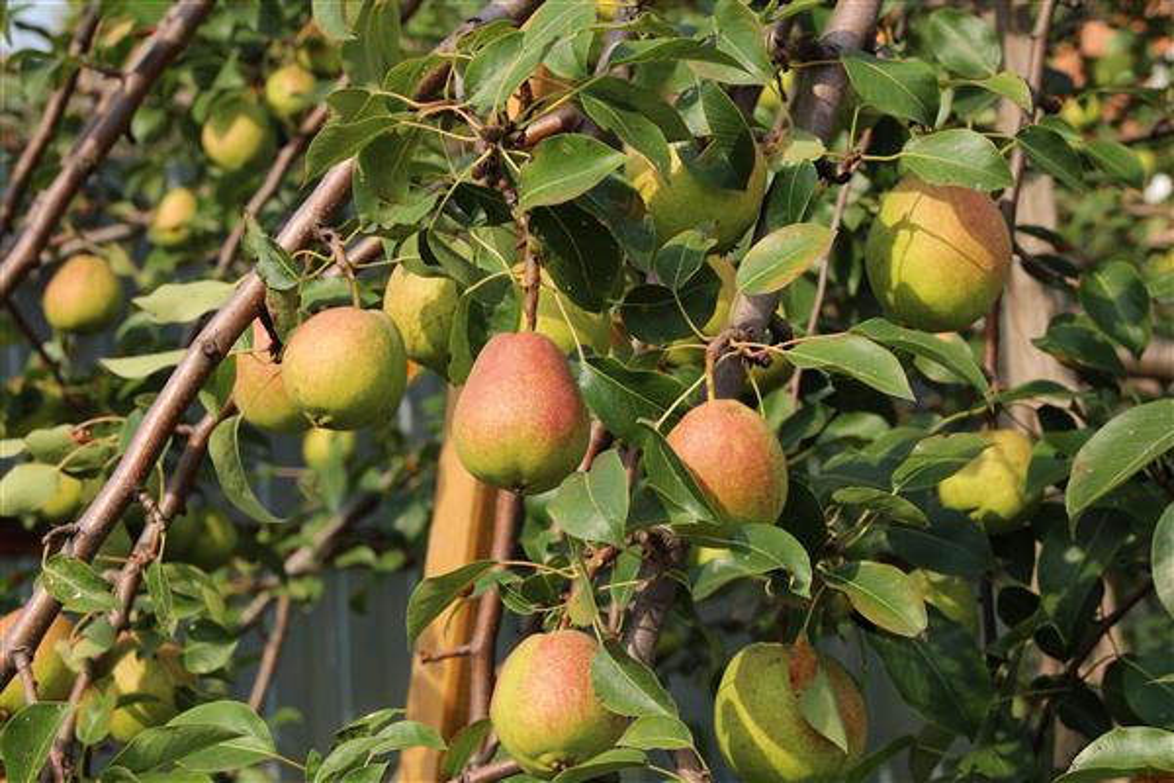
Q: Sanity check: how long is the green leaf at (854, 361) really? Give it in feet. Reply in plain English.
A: The physical length of the green leaf at (854, 361) comes to roughly 0.2ft.
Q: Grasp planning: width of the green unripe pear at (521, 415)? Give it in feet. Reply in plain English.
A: The breadth of the green unripe pear at (521, 415) is about 0.2ft.
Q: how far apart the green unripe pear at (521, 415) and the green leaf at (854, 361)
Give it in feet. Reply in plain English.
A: The straight-line distance between the green unripe pear at (521, 415) and the green leaf at (854, 361) is 0.6ft.
